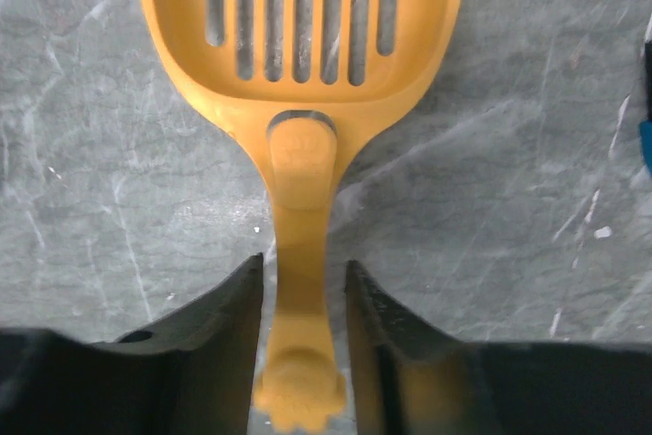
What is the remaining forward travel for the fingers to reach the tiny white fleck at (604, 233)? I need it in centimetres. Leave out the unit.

3.1

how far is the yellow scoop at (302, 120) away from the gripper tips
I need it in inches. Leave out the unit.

2.1

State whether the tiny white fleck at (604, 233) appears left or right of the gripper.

right

